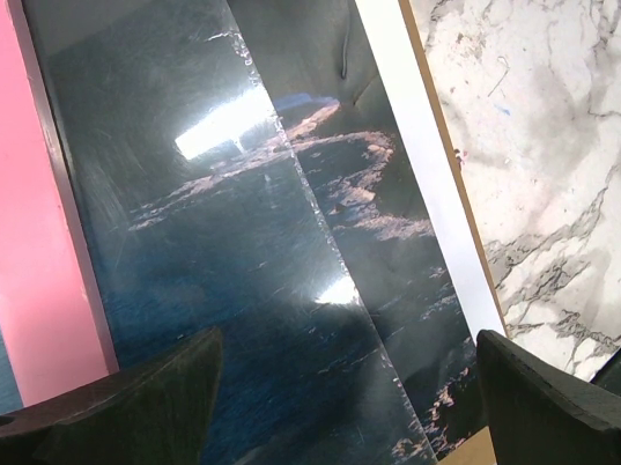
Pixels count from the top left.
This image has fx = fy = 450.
[request] lateral delta fingertips to the pink bar at (54,330)
1) 0.09 meters right
2) 0.09 meters left
[reply] 2)
